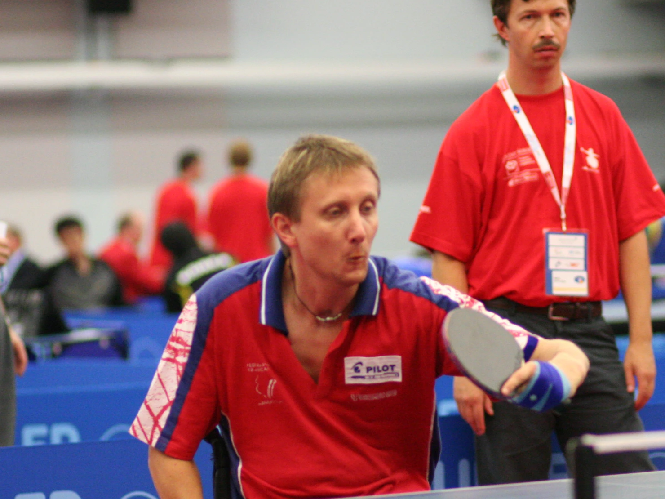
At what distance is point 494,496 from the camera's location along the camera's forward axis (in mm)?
4107

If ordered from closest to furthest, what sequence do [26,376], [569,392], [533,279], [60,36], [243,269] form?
[569,392] → [243,269] → [533,279] → [26,376] → [60,36]

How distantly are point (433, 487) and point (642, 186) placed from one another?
0.92 metres

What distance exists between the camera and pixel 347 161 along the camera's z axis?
172 inches

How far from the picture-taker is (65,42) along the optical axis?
25.4 meters

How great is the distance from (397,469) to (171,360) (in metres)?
0.46

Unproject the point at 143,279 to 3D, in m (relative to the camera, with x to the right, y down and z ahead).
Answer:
(-1.70, 0.27, 22.58)

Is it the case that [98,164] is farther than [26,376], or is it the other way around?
[98,164]

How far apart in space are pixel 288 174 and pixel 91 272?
1531 cm

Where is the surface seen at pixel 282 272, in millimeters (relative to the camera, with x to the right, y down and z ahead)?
(-93, 43, 4652)

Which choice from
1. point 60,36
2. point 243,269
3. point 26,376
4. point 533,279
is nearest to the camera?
point 243,269

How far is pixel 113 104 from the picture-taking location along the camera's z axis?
2576cm

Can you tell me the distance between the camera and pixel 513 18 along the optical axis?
19.6 feet

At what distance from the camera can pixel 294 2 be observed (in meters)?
26.6

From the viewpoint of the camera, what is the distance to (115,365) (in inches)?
374

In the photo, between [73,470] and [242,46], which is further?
[242,46]

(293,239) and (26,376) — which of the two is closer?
(293,239)

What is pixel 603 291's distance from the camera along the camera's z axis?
6.07 m

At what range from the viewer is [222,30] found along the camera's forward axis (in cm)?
2619

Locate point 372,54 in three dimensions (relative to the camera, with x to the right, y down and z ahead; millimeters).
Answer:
(438, -2117, 27259)

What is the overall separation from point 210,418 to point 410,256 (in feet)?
66.3

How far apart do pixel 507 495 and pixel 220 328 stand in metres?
0.69

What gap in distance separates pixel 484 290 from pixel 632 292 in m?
0.38
